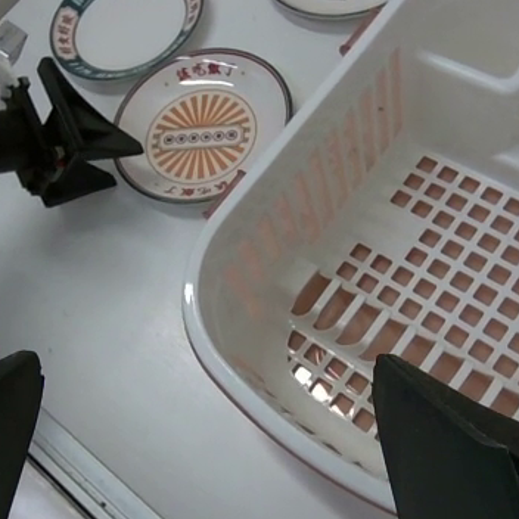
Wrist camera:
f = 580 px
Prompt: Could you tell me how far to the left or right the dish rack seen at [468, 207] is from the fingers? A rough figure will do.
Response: right by 22 centimetres

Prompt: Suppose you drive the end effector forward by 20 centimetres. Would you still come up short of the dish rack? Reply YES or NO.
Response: YES

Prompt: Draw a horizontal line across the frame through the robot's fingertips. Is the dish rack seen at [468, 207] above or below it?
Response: above

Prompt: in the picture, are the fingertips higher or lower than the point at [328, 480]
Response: higher

